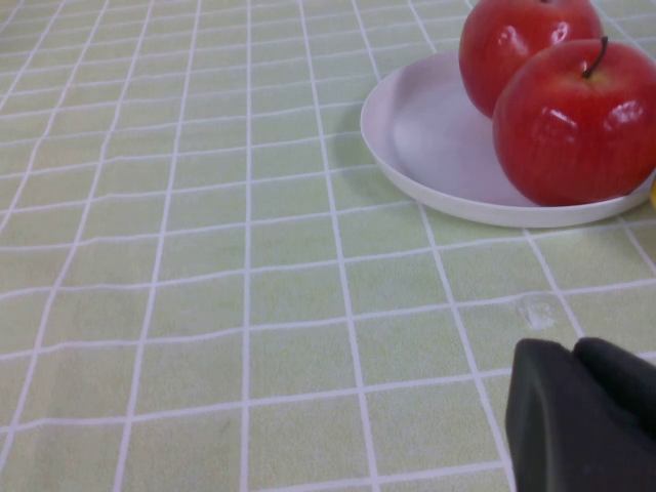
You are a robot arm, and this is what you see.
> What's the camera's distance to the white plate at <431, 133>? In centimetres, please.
Looks like 39.3 centimetres.
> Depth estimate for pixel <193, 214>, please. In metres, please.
About 0.362 metres from the camera.
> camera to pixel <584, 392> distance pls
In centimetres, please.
9.0 centimetres.
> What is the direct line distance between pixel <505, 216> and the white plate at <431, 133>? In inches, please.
approx 4.1 inches
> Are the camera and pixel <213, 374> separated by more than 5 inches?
Yes.
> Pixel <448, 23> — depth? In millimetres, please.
Roughly 519 millimetres.
